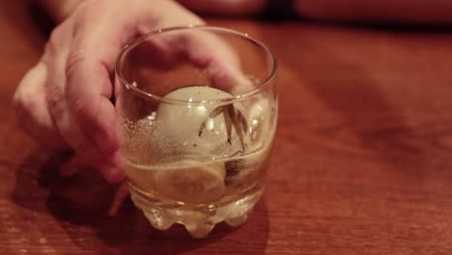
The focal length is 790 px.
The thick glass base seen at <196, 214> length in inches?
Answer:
roughly 2.2 inches
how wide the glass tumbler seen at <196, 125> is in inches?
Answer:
roughly 3.1 inches
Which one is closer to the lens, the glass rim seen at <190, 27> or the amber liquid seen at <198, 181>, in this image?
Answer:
the amber liquid
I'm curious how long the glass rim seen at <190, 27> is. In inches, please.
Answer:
roughly 3.4 inches
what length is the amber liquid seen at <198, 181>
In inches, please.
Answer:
roughly 2.6 inches
